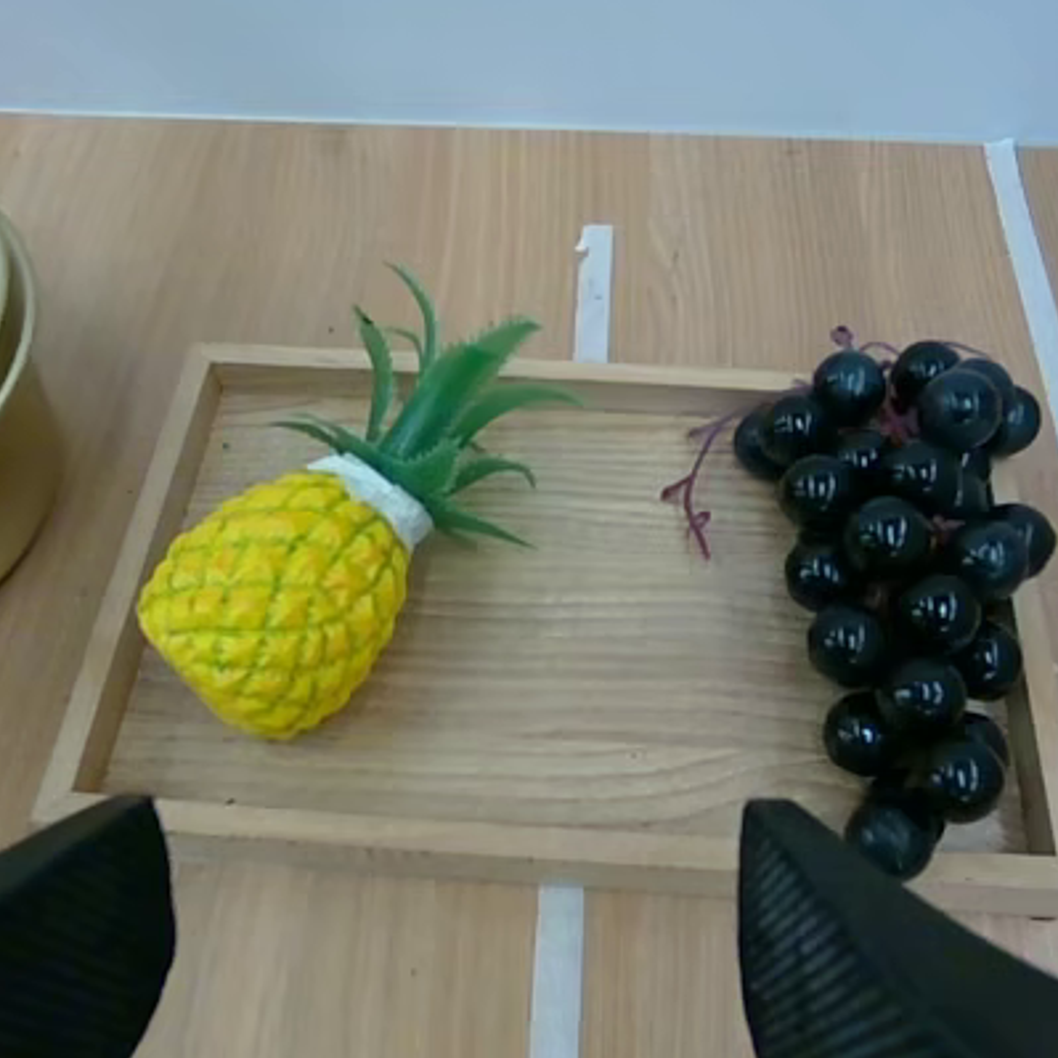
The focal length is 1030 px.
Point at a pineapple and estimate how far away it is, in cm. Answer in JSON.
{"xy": [271, 605], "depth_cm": 24.1}
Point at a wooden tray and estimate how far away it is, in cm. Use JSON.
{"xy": [576, 706], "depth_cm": 28.7}
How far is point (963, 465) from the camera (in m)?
0.288
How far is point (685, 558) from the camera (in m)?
0.311
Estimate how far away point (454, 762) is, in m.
0.279
